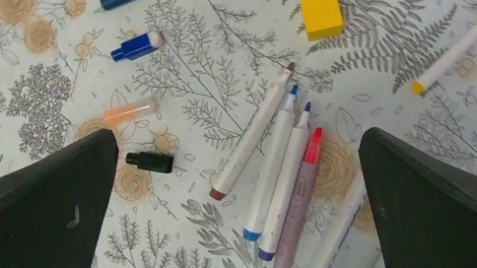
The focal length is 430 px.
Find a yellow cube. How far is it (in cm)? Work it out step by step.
Pixel: (317, 6)
Edge pixels: (304, 20), (340, 12)
Size in pixels = sqrt((340 - 304)**2 + (20 - 12)**2) = 37 px
True size ~ 2.5 cm
Distance from the camera = focal length * true size / size in pixels = 430 * 2.5 / 37 = 29.1 cm
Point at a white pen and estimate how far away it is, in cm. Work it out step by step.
Pixel: (228, 176)
Edge pixels: (214, 198), (294, 65)
Size in pixels = sqrt((294 - 214)**2 + (198 - 65)**2) = 155 px
True size ~ 11.1 cm
Distance from the camera = focal length * true size / size in pixels = 430 * 11.1 / 155 = 30.8 cm
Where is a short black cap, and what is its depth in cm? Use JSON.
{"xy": [153, 162], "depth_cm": 31.1}
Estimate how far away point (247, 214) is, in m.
0.30
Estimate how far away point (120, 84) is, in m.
0.34
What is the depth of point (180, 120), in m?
0.32
